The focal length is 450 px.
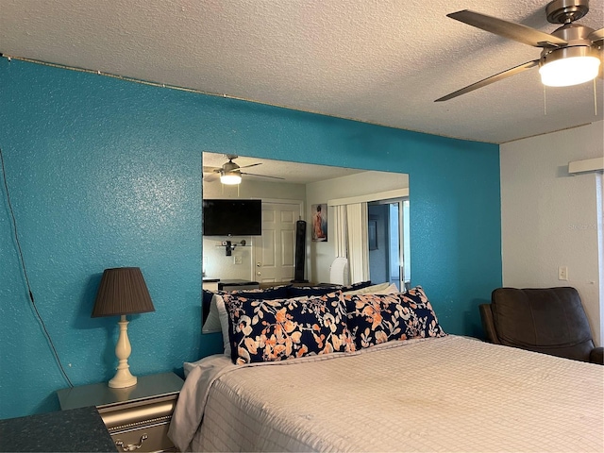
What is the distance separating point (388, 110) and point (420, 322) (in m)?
1.43

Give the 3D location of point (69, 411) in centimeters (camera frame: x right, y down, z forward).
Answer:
(-69, 55, 132)

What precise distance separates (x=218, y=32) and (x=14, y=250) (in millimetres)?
1426

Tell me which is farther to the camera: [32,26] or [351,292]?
[351,292]

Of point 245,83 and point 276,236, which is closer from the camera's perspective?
point 245,83

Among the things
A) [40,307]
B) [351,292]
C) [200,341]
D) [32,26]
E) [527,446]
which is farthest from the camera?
[351,292]

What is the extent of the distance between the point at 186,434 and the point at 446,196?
273cm

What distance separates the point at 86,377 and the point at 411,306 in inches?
76.8

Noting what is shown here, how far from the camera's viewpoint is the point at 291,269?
3033 millimetres

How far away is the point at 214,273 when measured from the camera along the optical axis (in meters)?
2.71

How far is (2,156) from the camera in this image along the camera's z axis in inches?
84.6

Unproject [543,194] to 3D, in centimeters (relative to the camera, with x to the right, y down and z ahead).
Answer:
(204, -27, 379)

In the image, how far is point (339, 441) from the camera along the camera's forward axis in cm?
146

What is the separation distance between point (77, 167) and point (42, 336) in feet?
2.83

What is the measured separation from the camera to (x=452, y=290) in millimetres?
3783

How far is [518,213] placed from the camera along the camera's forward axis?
13.1 feet

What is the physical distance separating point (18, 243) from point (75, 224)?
263mm

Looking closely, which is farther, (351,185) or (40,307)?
(351,185)

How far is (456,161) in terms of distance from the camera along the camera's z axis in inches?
152

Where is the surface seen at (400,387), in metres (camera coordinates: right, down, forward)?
(0.44, 0.71, 1.99)

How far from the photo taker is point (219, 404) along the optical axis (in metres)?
2.08

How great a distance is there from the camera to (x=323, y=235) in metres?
3.19

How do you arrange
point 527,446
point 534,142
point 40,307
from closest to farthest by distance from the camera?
point 527,446, point 40,307, point 534,142
